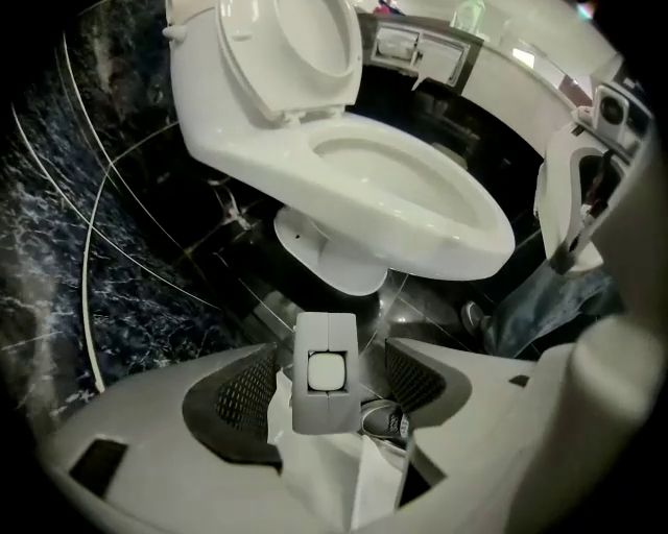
For this photo, is the square inset near (x=327, y=377) or the spot at pixel (x=240, y=339) closer to the camera?
Answer:
the square inset near (x=327, y=377)
Is the spot at pixel (x=194, y=242) nearer to the point the photo was taken from than the spot at pixel (x=197, y=328)? Yes or no?
Answer:
no
From the camera's viewpoint, is the spot at pixel (x=449, y=231) closer in than the spot at pixel (x=221, y=311)? Yes or no?
Answer:
yes
Camera-to-spot at pixel (x=371, y=147) range?
Answer:
34.6 centimeters
How far from the camera would you say the spot at pixel (x=432, y=339) is?
Answer:
45.1 centimeters
